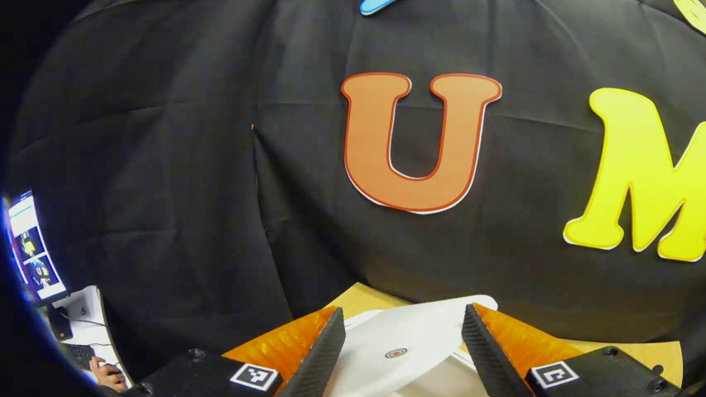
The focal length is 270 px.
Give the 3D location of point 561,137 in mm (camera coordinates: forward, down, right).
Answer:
(293, -108, 302)

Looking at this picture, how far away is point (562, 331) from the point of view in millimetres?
353

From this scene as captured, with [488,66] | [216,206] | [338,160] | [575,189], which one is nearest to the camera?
[575,189]

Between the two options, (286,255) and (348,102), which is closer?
(348,102)

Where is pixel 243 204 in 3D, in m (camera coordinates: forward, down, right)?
(0.706, 0.018, -0.311)

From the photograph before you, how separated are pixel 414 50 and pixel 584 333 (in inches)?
29.53

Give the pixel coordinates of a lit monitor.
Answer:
(29, 246)

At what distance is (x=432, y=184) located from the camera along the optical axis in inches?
17.04

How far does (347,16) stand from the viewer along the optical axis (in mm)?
478

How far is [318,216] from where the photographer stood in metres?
0.602

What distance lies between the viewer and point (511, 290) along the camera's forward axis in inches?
15.25

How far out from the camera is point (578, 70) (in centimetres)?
24.8

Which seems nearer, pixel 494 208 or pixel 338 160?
pixel 494 208

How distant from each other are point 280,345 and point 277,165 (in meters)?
0.580

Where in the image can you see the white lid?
(398,353)

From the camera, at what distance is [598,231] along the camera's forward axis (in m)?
0.272

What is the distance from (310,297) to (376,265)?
31.4cm

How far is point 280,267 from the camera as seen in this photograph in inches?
29.41

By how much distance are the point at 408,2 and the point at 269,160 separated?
20.75 inches
